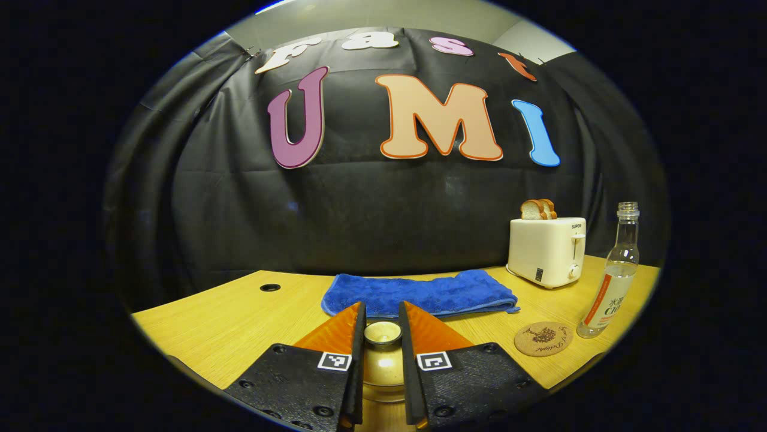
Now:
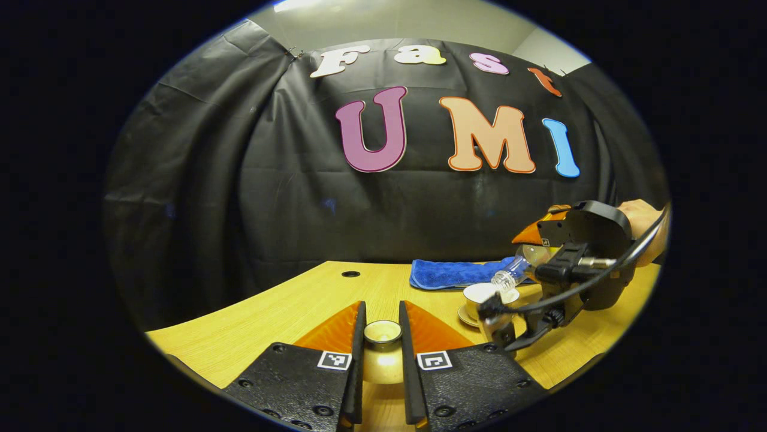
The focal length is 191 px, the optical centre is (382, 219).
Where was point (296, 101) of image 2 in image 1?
[237, 99]
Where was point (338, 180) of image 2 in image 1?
[265, 180]
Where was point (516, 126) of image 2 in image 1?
[477, 105]
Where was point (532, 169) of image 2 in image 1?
[498, 156]
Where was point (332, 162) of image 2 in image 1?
[259, 160]
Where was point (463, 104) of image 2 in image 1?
[406, 81]
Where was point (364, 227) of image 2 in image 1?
[290, 233]
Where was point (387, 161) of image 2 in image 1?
[307, 153]
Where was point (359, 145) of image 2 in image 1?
[283, 138]
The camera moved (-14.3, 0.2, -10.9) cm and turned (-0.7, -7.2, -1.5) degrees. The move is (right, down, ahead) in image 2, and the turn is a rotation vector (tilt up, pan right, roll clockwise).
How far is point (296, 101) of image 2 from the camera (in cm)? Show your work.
In image 1: (237, 99)
Lens distortion: too large to triangulate
Depth ≈ 60.8 cm
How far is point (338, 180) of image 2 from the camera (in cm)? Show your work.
In image 1: (265, 180)
Lens distortion: too large to triangulate
Depth ≈ 64.3 cm
